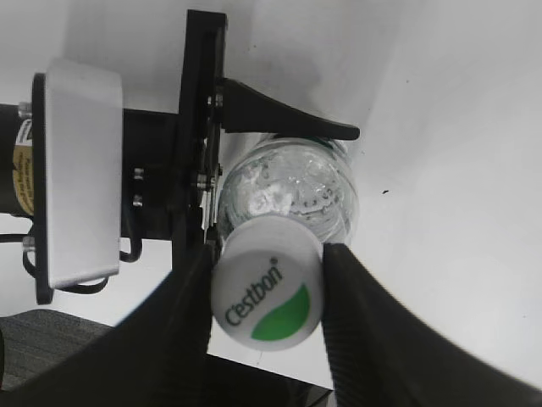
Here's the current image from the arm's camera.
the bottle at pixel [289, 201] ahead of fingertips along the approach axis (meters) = 0.045
